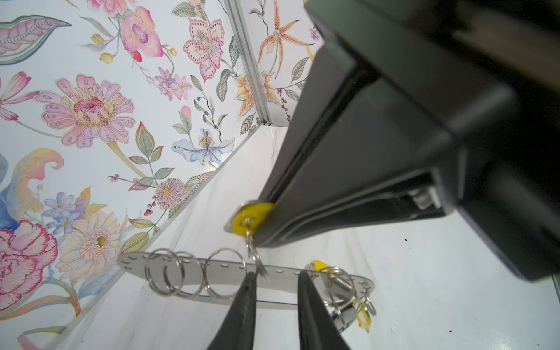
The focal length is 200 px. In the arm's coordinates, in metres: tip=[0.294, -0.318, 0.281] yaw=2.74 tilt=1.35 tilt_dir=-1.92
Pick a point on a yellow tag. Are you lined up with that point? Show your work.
Yellow tag: pixel (255, 212)
Spot straight below the gripper: (282, 296)
Offset right in the image ≈ 0.001 m
Offset up in the image ≈ 0.011 m
Image right, in the arm's axes = (cos(yaw), sin(yaw)) = (cos(2.74), sin(2.74)) = (-0.920, 0.391)
Image up, in the arm's axes = (-sin(yaw), cos(yaw)) = (-0.391, -0.920)
Move = offset right * image right + offset up * image up = 0.001 * (-0.920, 0.391) + 0.011 * (-0.391, -0.920) = (-0.005, -0.010) m
Goal = tip + move = (0.294, -0.318) + (-0.005, -0.010) = (0.289, -0.328) m
Distance to move = sqrt((-0.005)^2 + (-0.010)^2) = 0.011 m
Lined up (within 0.02 m)? 0.011 < 0.02, so yes
